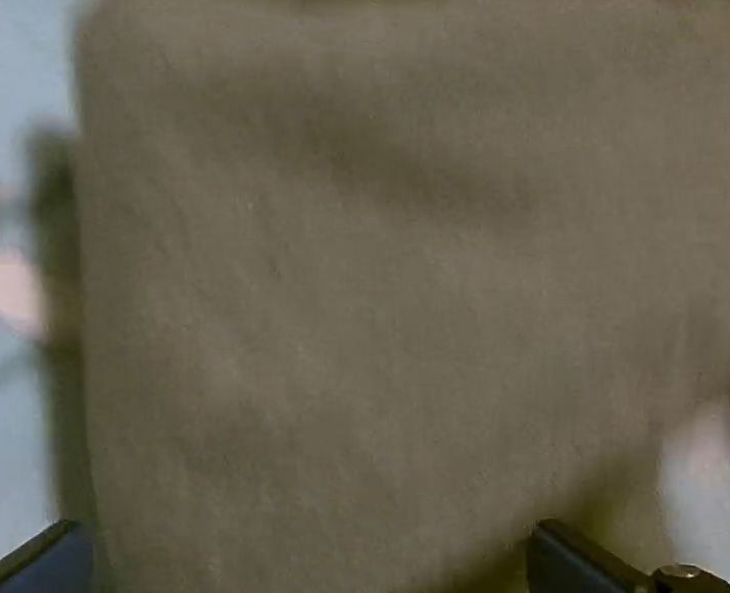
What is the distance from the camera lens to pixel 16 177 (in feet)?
0.931

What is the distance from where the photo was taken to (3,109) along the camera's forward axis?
30.6 cm

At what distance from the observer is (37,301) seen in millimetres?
249

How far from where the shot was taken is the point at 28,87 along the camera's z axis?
329 mm
